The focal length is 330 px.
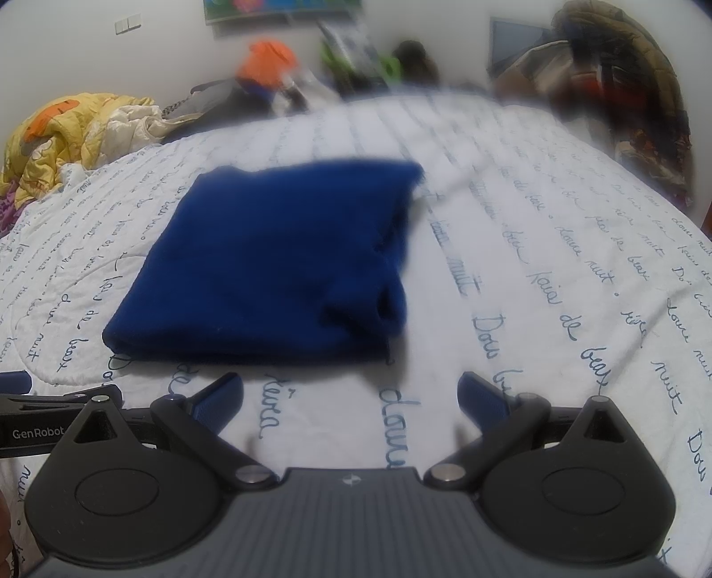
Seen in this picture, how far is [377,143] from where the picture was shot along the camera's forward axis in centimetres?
48.8

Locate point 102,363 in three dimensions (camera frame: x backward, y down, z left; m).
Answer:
(-0.200, 0.050, 0.191)

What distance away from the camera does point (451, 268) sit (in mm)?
252

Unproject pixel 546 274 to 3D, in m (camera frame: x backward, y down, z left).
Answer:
(-0.240, -0.020, -0.161)

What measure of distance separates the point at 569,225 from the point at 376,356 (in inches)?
10.37

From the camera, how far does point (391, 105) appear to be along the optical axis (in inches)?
28.00

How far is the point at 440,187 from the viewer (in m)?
0.35

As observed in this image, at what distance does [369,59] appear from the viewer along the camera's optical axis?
2058mm

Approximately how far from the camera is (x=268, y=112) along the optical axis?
30.99 inches

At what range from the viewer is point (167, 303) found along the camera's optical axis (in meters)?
0.20

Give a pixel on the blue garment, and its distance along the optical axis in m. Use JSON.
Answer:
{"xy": [276, 258], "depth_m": 0.227}

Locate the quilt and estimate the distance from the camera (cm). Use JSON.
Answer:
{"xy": [556, 222], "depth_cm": 29.8}

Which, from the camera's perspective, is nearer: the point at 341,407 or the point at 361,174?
the point at 341,407

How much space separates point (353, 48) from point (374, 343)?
2596mm

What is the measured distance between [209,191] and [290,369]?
7.86 inches

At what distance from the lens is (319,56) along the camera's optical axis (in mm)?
2046

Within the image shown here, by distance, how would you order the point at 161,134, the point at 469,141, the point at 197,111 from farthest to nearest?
1. the point at 197,111
2. the point at 161,134
3. the point at 469,141

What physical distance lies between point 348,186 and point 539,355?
0.20 metres

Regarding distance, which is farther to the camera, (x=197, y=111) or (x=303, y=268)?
(x=197, y=111)
